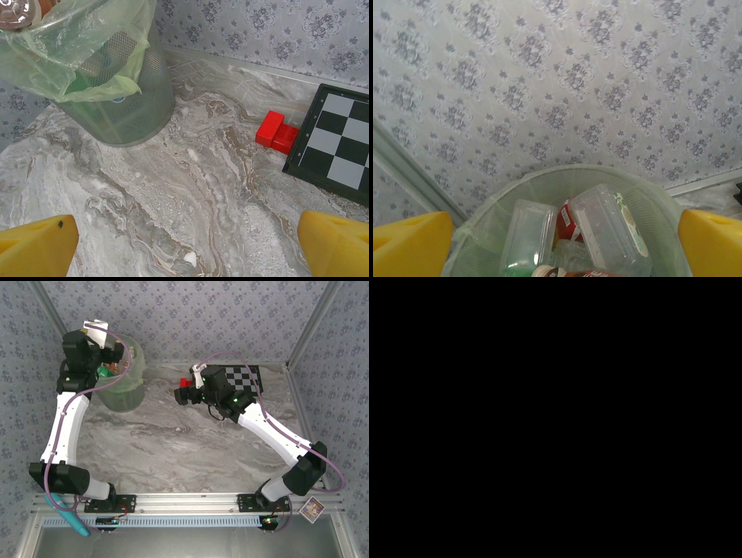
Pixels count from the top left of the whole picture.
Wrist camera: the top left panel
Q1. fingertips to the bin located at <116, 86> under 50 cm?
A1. yep

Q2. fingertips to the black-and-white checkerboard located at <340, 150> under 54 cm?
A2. yep

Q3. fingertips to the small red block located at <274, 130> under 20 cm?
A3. nope

